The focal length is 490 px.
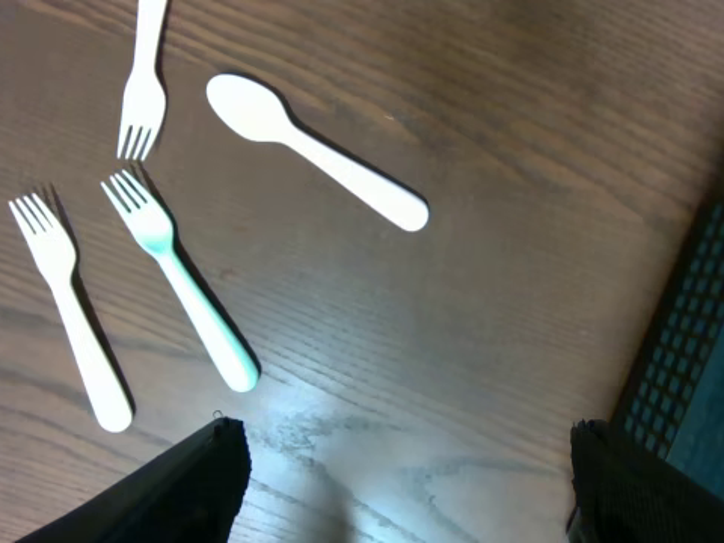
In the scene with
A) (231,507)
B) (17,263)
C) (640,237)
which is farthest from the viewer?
(17,263)

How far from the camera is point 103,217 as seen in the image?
13.19 inches

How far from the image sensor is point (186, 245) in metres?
0.33

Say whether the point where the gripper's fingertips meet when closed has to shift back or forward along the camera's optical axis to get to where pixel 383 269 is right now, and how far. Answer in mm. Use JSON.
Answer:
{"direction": "forward", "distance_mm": 232}

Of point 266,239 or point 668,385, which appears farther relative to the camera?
point 266,239

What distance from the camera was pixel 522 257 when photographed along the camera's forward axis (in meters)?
0.32

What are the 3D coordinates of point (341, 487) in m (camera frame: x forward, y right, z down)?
(0.340, -0.014, 0.149)

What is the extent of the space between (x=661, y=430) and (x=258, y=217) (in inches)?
10.89

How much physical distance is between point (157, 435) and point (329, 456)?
0.12 metres

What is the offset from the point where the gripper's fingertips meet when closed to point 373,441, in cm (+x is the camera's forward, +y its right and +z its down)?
(24.1, 0.1, 8.2)

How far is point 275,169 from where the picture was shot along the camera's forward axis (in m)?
0.33

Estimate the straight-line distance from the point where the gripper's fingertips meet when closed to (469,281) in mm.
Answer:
240

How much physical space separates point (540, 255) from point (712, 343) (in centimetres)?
11.2

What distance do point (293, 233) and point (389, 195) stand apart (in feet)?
0.22

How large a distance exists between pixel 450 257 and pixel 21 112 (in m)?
0.29

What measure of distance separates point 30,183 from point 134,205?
0.231 feet

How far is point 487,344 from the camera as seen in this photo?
0.33 meters

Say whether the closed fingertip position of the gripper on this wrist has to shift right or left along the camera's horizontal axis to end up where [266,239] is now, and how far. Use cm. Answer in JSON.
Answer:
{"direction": "left", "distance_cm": 7.0}

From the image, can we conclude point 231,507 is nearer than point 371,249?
Yes

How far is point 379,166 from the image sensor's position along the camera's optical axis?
0.32 meters

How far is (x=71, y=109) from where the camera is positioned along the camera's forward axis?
1.087 feet

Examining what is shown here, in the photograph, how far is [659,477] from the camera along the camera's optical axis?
0.212 feet

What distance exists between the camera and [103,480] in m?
0.35

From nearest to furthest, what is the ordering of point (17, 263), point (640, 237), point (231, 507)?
1. point (231, 507)
2. point (640, 237)
3. point (17, 263)

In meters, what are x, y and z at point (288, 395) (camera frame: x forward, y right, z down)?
(0.337, -0.049, 0.084)

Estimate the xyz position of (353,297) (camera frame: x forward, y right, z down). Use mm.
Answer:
(329, -5, 18)

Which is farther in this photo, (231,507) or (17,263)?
(17,263)
